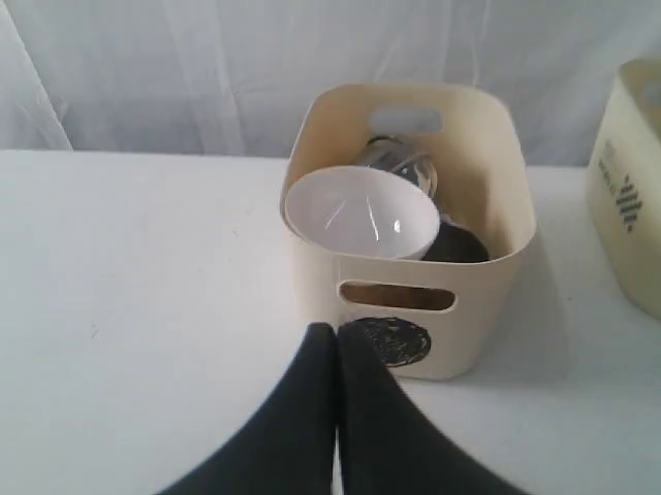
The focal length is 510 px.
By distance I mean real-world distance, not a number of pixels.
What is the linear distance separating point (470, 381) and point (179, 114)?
504 millimetres

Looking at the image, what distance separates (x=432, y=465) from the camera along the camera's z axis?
0.213ft

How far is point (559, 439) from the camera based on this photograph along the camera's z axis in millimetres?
388

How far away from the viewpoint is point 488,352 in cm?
45.4

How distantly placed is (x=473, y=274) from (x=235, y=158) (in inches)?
17.72

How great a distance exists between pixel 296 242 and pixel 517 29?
416 mm

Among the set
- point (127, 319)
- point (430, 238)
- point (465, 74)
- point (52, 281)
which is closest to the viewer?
point (430, 238)

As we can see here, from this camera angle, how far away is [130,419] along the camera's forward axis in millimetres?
402

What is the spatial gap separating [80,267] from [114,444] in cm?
22.0

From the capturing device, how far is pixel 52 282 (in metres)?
0.524

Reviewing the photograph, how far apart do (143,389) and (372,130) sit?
12.91 inches

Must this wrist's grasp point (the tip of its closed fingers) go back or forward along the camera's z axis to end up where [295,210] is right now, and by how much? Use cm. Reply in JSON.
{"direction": "forward", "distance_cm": 24.2}

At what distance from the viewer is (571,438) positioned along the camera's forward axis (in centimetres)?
38.8

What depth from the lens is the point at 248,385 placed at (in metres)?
0.427

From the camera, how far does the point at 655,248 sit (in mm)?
439

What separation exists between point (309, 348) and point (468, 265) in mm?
224

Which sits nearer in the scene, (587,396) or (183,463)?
(183,463)

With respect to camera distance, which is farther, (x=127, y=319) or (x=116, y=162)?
(x=116, y=162)

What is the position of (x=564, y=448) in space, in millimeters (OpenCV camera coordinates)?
(176, 167, 383)

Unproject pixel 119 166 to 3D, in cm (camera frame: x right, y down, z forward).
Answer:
(-28.5, -7.9, 69.7)

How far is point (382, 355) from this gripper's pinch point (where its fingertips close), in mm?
292

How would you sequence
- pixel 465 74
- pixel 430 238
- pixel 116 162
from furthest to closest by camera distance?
pixel 116 162 > pixel 465 74 > pixel 430 238

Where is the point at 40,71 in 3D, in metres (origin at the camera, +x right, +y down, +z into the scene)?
(-0.380, -0.202, 0.678)

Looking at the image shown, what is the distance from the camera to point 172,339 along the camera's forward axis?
0.467 m

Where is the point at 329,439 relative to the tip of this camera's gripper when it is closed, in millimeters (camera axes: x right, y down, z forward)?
(-1, 0, -44)

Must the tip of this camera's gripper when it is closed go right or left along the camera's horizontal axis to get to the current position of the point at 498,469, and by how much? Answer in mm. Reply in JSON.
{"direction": "right", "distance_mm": 121}

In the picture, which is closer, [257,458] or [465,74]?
[257,458]
